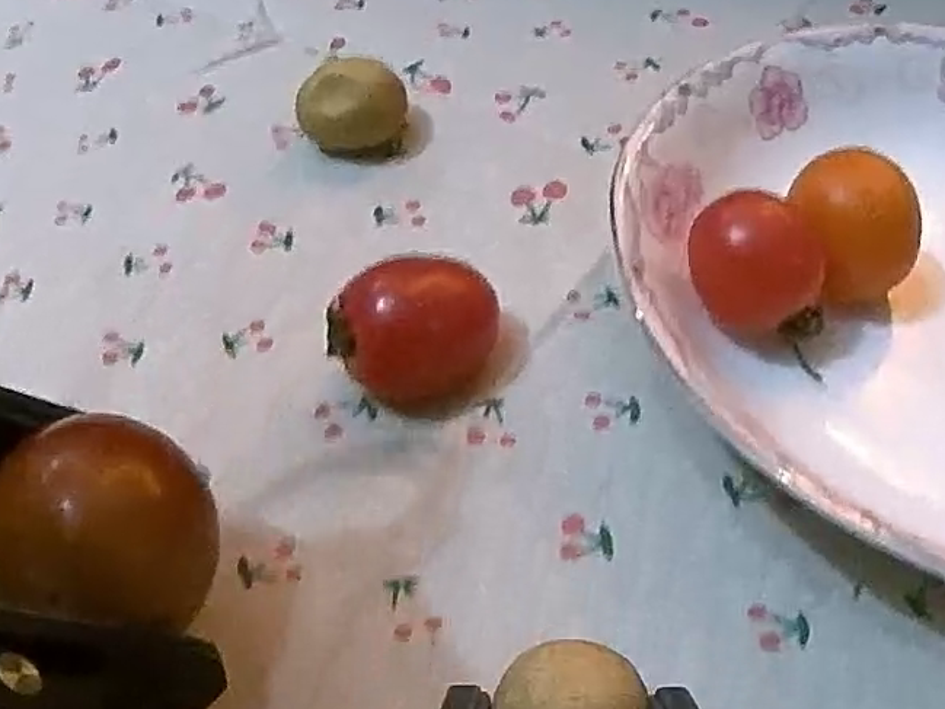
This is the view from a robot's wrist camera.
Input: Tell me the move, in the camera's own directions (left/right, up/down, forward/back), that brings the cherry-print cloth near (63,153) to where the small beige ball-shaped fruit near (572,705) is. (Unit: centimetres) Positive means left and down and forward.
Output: [-14.5, 11.5, -14.4]
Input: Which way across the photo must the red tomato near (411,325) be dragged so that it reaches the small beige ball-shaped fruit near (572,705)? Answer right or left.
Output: right
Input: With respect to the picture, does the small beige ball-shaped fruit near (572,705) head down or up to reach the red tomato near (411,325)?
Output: up
